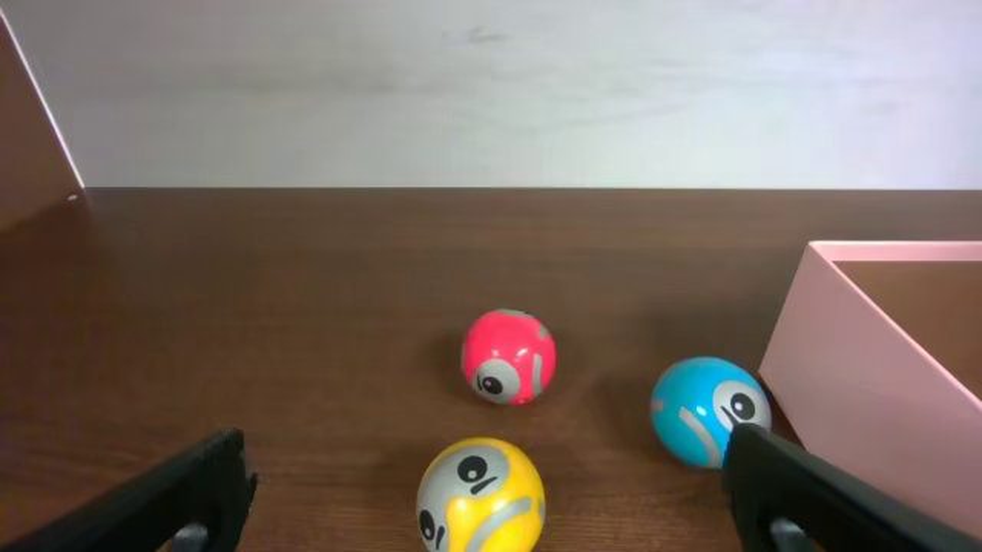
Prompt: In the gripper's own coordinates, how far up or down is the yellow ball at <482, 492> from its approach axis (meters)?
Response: down by 0.096 m

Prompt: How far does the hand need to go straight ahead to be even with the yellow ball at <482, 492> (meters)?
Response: 0.073 m

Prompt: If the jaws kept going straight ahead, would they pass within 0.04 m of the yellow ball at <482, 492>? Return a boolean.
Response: false

